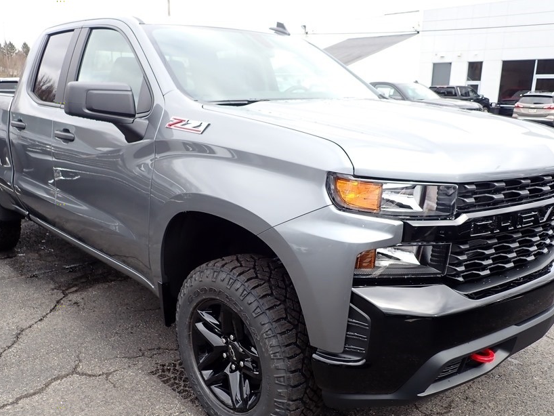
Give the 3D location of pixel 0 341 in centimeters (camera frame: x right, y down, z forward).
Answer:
(-166, 80, 311)

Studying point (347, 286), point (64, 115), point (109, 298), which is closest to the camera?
point (347, 286)

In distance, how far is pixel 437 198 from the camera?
1.78 m

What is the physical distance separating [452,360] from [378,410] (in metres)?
0.83

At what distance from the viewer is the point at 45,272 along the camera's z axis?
14.2 feet

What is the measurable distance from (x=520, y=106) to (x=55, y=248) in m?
20.0

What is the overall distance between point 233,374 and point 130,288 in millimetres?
1944

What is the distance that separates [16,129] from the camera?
147 inches

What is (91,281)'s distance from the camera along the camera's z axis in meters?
4.14

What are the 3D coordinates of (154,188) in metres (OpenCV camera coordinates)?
(-0.57, -0.09, 2.44)

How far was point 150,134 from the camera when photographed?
249 cm

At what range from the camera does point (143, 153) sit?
2.52m

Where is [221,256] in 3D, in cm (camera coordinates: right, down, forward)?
(-28, 24, 264)

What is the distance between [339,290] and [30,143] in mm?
2699

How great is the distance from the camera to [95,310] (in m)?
3.58

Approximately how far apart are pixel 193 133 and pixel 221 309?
2.53 feet

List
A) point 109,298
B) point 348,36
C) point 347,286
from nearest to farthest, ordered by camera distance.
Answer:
point 347,286, point 109,298, point 348,36

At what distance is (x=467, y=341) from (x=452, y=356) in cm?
9

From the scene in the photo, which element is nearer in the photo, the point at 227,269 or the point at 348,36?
the point at 227,269

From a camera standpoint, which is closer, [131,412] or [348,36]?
[131,412]

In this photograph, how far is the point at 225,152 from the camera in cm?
215

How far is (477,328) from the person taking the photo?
1.88 meters
